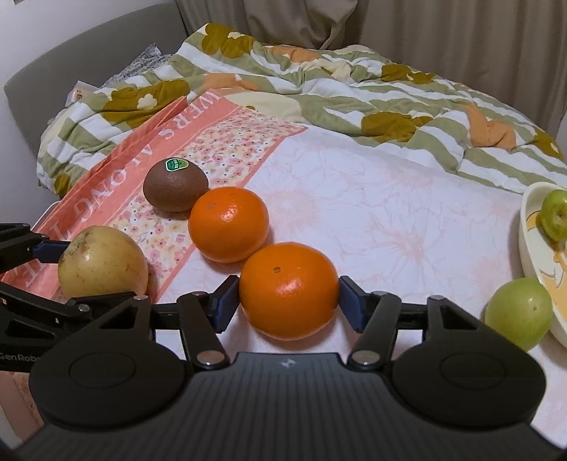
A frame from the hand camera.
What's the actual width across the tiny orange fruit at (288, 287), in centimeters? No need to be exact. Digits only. 5
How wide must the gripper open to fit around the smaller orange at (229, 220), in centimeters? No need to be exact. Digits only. 6
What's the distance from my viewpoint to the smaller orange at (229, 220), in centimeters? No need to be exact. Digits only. 17
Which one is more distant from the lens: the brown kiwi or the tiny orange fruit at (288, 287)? brown kiwi
